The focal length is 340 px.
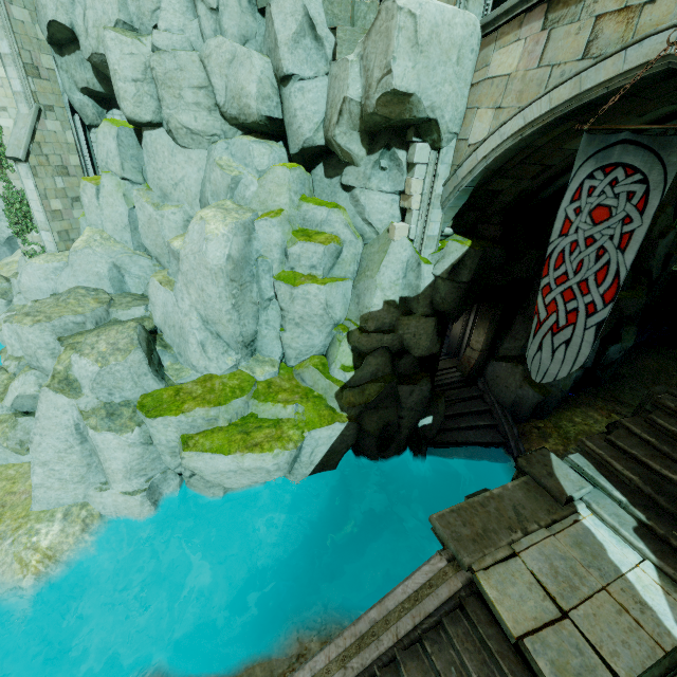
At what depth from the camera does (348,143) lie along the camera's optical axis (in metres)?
9.75

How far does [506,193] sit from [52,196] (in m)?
17.3

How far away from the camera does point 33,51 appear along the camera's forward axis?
12266 mm

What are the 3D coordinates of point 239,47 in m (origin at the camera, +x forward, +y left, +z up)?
(9.93, 2.90, 8.55)

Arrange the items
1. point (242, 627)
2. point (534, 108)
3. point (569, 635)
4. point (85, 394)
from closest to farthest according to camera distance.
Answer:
point (569, 635)
point (534, 108)
point (242, 627)
point (85, 394)

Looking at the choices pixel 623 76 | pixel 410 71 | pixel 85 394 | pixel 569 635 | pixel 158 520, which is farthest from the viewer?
pixel 158 520

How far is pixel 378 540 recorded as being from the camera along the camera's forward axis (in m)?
10.6

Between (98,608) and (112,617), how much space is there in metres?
0.47

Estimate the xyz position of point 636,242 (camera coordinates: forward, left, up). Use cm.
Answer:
(577, -508, 163)

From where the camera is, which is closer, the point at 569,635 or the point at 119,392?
the point at 569,635

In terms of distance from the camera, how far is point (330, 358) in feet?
38.7

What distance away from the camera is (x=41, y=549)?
9.09 m

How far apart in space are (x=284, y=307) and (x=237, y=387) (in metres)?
3.04

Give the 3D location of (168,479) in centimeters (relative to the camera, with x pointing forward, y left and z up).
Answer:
(1100, 552, -459)

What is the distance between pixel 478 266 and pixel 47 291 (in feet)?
55.7

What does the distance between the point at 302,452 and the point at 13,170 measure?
21.3 meters

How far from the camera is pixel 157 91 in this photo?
430 inches

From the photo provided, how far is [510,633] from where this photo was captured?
4.25 metres

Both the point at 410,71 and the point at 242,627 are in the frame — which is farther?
the point at 242,627

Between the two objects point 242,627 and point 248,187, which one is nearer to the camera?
point 242,627

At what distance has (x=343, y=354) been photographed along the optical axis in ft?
37.6

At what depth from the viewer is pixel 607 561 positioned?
5.10m

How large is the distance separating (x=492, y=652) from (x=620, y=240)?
263 inches
